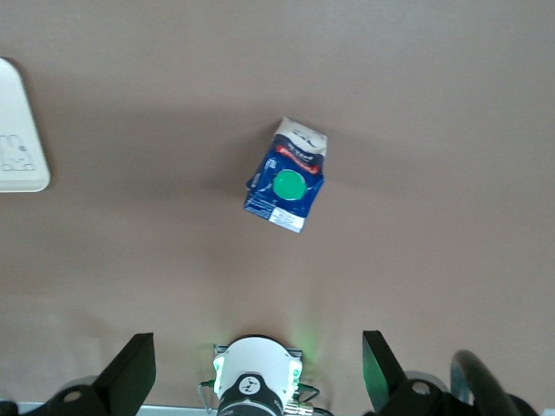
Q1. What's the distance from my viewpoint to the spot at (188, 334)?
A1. 74.7 cm

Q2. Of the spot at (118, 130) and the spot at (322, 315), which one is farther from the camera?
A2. The spot at (322, 315)

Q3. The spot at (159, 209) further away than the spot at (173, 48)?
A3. Yes

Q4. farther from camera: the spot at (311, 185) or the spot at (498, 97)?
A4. The spot at (498, 97)

